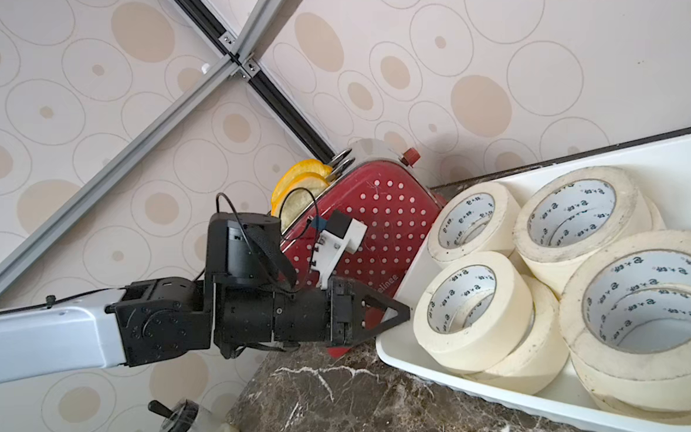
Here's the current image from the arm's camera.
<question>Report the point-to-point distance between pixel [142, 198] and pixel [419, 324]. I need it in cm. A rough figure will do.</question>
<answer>62</answer>
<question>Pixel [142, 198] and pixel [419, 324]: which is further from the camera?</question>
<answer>pixel [142, 198]</answer>
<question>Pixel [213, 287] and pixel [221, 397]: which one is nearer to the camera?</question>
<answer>pixel [213, 287]</answer>
